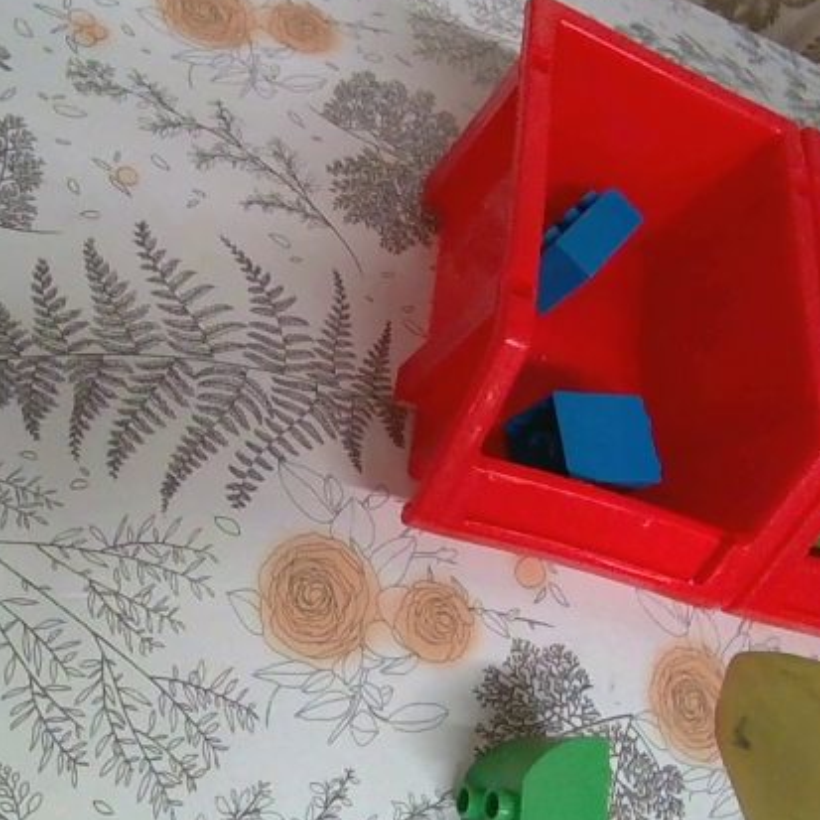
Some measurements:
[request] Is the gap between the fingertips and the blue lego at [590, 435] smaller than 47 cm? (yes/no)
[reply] Yes.
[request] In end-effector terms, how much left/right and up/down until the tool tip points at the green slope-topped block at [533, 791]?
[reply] Just 5.8 cm to the right and 11.4 cm down.
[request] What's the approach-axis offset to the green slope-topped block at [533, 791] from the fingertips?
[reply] Estimated 7.6 cm.
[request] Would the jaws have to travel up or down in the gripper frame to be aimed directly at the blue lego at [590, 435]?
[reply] In the gripper's own frame, pointing straight at the blue lego at [590, 435] requires the gripper to move down.
